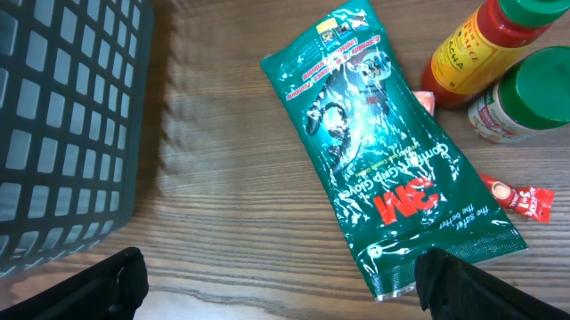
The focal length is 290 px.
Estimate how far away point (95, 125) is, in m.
0.270
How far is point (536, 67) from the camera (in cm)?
23.7
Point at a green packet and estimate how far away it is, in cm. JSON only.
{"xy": [414, 204], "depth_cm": 27.1}
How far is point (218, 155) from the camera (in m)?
0.351
